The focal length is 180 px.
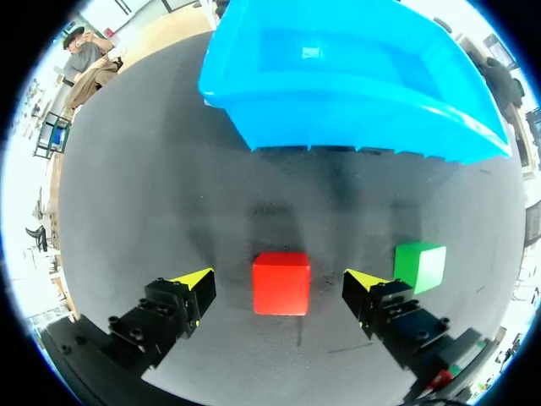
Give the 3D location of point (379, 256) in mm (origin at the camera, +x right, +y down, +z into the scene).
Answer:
(71, 35, 107)

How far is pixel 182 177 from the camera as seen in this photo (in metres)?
0.114

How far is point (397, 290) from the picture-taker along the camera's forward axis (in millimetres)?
55

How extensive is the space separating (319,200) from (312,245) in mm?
29

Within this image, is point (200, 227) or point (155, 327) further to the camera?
point (200, 227)

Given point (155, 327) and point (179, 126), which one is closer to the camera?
point (155, 327)

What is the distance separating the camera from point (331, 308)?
0.351 feet

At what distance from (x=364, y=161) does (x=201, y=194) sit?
0.114 metres

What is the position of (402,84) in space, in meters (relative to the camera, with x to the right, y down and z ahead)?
(0.119, -0.118, 0.108)

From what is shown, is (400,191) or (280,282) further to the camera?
(400,191)

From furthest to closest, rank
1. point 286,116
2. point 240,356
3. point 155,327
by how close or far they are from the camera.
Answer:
point 240,356 → point 286,116 → point 155,327

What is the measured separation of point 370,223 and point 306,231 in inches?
1.77

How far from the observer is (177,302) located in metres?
0.061

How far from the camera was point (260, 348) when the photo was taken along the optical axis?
0.107m

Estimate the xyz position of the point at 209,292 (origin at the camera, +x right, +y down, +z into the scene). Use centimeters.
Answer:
(-4.1, 5.1, 9.2)

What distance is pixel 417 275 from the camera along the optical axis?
0.261ft

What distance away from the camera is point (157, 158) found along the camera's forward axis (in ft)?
0.377

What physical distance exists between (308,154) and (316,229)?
4.9 cm

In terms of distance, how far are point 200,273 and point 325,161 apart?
0.104 meters

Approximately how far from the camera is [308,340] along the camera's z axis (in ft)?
0.348

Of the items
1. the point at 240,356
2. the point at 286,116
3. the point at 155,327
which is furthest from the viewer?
the point at 240,356

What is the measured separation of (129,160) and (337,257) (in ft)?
0.624

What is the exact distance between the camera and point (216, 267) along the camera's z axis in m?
0.110
